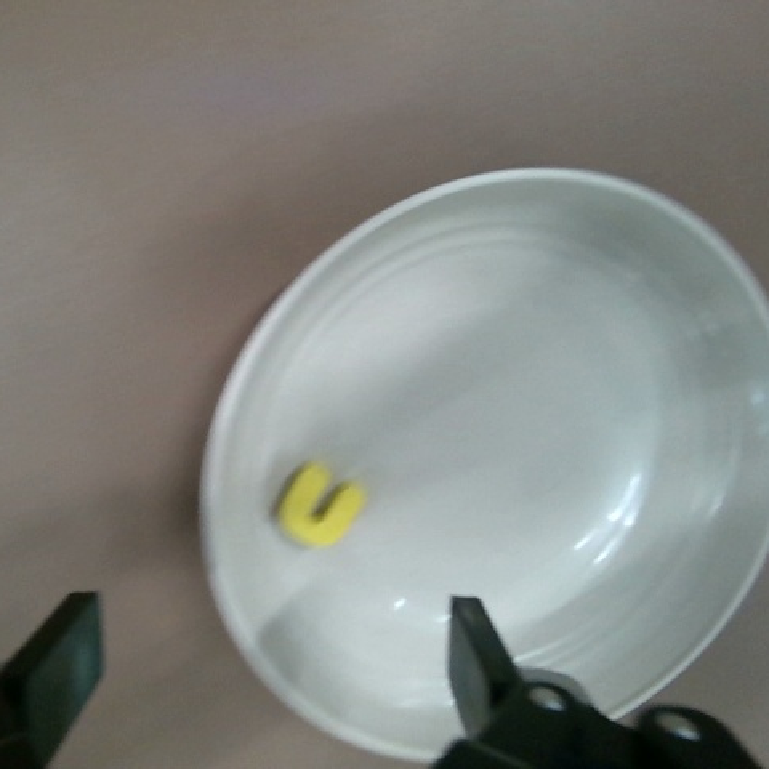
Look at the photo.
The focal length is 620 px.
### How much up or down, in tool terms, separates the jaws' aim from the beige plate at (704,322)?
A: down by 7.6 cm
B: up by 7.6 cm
B

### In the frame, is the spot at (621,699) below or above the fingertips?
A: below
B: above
A

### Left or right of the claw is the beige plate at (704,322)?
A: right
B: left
A

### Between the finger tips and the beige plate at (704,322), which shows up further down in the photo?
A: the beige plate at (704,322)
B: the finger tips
B

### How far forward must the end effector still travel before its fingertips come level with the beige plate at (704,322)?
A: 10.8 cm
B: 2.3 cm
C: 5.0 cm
C

